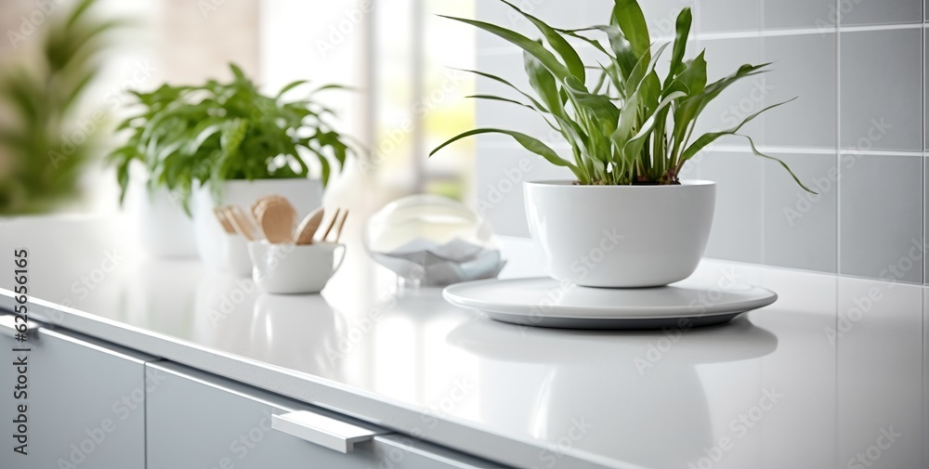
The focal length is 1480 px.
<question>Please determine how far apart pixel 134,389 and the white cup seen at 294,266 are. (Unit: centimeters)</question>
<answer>About 23.3 cm.</answer>
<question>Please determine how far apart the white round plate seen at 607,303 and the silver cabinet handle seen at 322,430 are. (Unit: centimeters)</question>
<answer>About 29.5 cm.</answer>
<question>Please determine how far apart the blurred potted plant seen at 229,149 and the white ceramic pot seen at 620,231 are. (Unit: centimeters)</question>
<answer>About 55.2 cm.</answer>
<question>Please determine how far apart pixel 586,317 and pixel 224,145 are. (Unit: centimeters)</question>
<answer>About 56.8 cm.</answer>
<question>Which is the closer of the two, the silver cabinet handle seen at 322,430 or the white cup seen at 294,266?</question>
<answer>The silver cabinet handle.</answer>
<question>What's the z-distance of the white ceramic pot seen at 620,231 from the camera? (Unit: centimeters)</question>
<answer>Around 126.1 cm.</answer>
